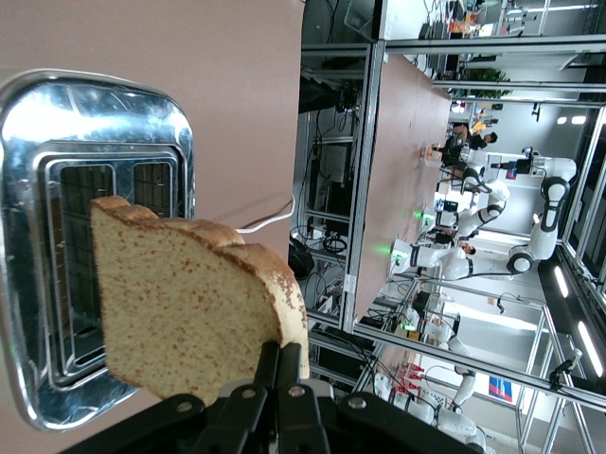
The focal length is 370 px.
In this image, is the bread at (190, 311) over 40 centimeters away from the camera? no
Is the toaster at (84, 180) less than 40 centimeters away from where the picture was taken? yes
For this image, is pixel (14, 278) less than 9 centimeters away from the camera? no
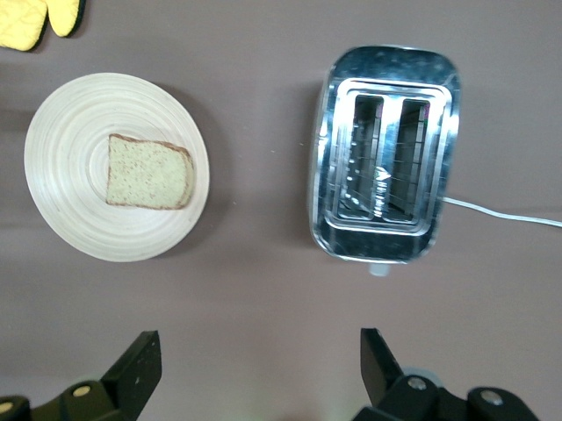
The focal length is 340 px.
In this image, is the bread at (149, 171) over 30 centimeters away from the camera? yes
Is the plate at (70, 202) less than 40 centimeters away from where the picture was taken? no
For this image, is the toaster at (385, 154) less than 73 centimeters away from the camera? yes
